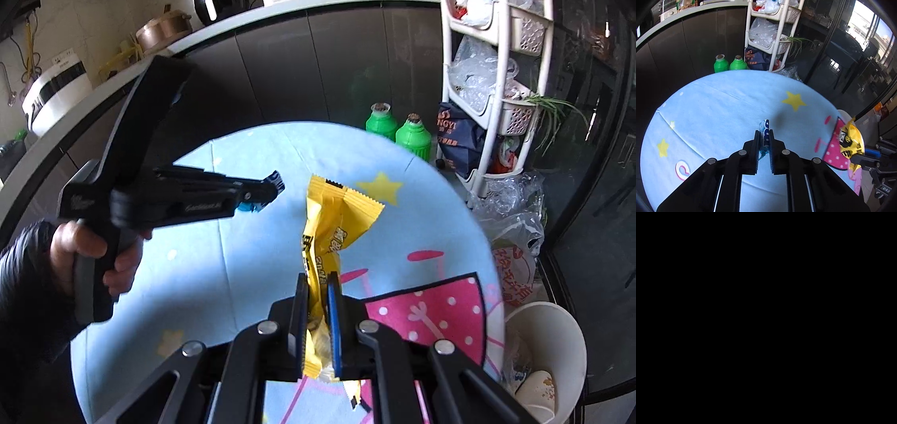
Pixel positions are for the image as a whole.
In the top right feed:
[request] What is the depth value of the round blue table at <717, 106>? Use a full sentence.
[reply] Looking through the camera, the round blue table at <717, 106> is about 17.2 centimetres away.
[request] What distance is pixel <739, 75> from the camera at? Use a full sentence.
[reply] Seen from the camera, pixel <739, 75> lies at a depth of 22.0 centimetres.
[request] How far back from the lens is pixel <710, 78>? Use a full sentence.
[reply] The depth of pixel <710, 78> is 20.5 centimetres.
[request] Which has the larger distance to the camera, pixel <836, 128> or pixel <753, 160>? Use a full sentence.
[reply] As for pixel <836, 128> and pixel <753, 160>, the farther away is pixel <836, 128>.
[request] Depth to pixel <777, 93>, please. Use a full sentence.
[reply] Measured from the camera, pixel <777, 93> is 20.7 centimetres away.
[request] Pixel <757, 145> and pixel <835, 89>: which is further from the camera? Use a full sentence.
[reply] Given pixel <757, 145> and pixel <835, 89>, the farther one from the lens is pixel <835, 89>.
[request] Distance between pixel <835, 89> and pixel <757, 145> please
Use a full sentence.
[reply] Measured point to point, pixel <835, 89> and pixel <757, 145> are 117.8 centimetres apart.
